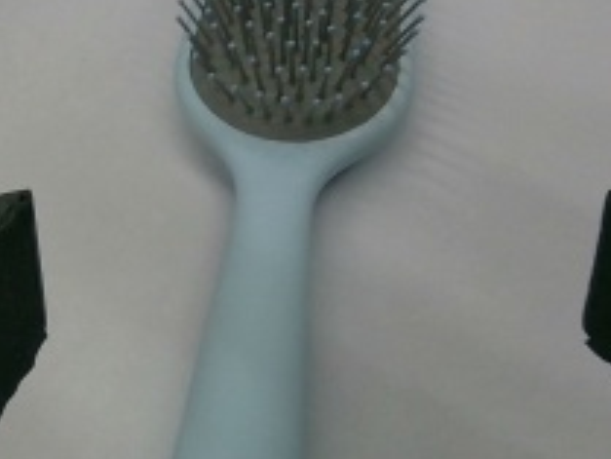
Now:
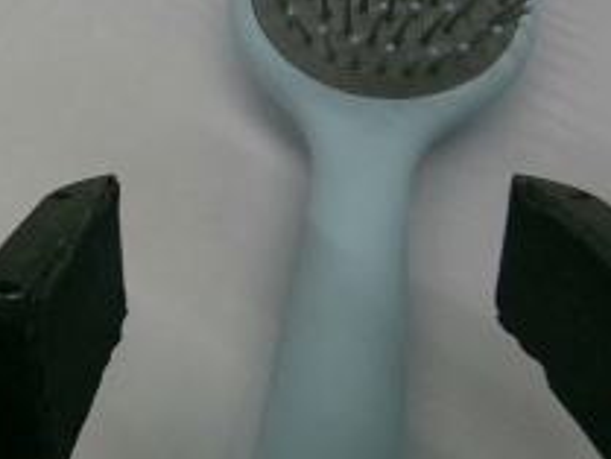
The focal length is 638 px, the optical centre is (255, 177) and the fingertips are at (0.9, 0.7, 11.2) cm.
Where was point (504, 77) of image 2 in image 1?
[388, 122]
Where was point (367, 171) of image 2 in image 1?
[280, 199]
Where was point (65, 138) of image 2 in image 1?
[42, 185]
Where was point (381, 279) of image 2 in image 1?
[289, 286]
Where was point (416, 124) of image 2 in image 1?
[317, 161]
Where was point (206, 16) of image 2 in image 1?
[158, 86]
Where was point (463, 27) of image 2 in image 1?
[350, 84]
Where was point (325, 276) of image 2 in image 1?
[243, 284]
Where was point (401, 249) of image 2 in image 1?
[306, 263]
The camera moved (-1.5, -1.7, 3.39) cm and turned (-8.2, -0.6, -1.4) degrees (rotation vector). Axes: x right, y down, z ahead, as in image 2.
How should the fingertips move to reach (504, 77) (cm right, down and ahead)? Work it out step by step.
Same point in image 1: (388, 122)
Lens distortion: small
Without the rotation = (388, 122) rotated by (8.2, 0.6, 1.4) degrees = (401, 31)
Shift in x = 401 - 504 = -103 px
Pixels from centre = 401 - 255 = 146 px
Depth = (focal length * move right - pixels from centre * move ahead) / shift = (638 * (-1.5) - 146 * 3.39) / (-103) = (-957 - 494.94) / (-103) = -1451.94 / (-103) = 14.1 cm
Right of the camera = (x - centre x) * depth / focal length = (504 - 255) * 14.1 / 638 = 5.5 cm
Down from the camera = (y - centre y) * depth / focal length = (77 - 177) * 14.1 / 638 = -2.2 cm
Offset = (right, down, depth) - fingertips = (5.5, -2.2, 14.1) - (0.9, 0.7, 11.2) = (4.6, -2.9, 2.9) cm
Between the fingers? no
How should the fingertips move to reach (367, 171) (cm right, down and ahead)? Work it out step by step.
Same point in image 1: (280, 199)
Lens distortion: small
Without the rotation = (280, 199) rotated by (8.2, 0.6, 1.4) degrees = (287, 108)
Shift in x = 287 - 367 = -80 px
Pixels from centre = 287 - 255 = 32 px
Depth = (focal length * move right - pixels from centre * move ahead) / shift = (638 * (-1.5) - 32 * 3.39) / (-80) = (-957 - 108.48) / (-80) = -1065.48 / (-80) = 13.3 cm
Right of the camera = (x - centre x) * depth / focal length = (367 - 255) * 13.3 / 638 = 2.3 cm
Down from the camera = (y - centre y) * depth / focal length = (171 - 177) * 13.3 / 638 = -0.1 cm
Offset = (right, down, depth) - fingertips = (2.3, -0.1, 13.3) - (0.9, 0.7, 11.2) = (1.4, -0.8, 2.1) cm
Between the fingers? no
